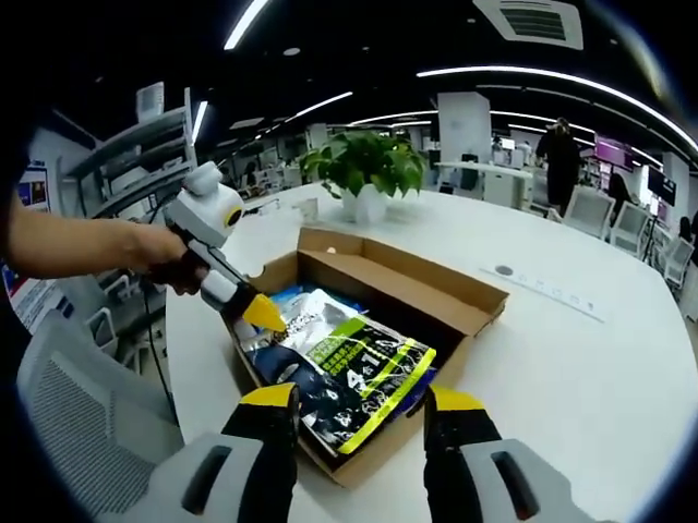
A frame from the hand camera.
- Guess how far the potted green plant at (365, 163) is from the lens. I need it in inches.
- The depth is 22.5 in.
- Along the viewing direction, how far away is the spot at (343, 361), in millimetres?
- About 193 mm.
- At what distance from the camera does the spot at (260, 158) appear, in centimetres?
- Somewhere near 533.1 cm.
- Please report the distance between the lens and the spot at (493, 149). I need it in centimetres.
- It's about 413.9 cm away.
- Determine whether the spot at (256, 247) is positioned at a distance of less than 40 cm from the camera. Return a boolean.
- false
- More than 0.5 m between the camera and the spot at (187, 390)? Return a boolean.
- false
